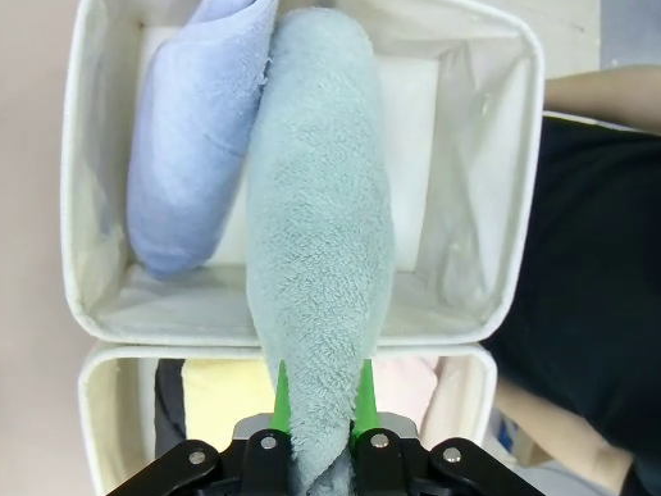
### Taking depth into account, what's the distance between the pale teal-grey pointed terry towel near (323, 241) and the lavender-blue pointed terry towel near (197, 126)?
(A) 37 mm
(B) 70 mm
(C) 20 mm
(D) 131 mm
D

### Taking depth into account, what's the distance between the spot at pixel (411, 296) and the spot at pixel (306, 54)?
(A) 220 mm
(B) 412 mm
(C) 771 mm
A

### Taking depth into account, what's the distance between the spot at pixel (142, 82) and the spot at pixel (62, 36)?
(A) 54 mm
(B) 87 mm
B

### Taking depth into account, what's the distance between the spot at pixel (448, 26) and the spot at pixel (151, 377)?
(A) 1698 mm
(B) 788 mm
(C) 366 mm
C

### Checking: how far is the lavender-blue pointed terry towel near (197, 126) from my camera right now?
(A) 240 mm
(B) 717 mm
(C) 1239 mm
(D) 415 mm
A

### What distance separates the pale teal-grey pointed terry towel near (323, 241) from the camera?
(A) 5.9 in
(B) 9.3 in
A

